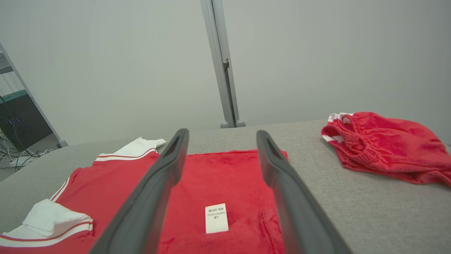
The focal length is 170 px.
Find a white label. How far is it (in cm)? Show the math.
Pixel: (216, 223)
Opposite edges: (205, 219), (226, 217)
Size in pixels = sqrt((226 - 205)**2 + (219 - 217)**2) = 21 px
Actual size ~ 2.5 cm
Distance from the camera = focal length * actual size / size in pixels = 170 * 2.5 / 21 = 20.2 cm
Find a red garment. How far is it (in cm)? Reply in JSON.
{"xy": [387, 146], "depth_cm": 25.1}
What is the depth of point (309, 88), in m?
0.650
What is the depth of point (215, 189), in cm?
26.2
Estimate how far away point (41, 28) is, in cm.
69.2
